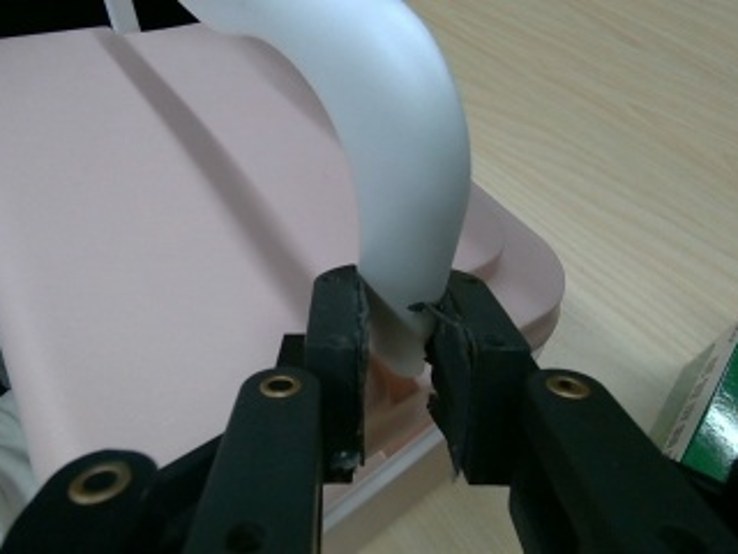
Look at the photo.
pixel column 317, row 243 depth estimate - 0.161 m
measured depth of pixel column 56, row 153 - 0.175 m
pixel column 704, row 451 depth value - 0.194 m
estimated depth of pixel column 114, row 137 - 0.182 m
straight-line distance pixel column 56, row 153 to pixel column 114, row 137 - 0.020 m
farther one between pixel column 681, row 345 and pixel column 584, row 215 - Pixel column 584, row 215
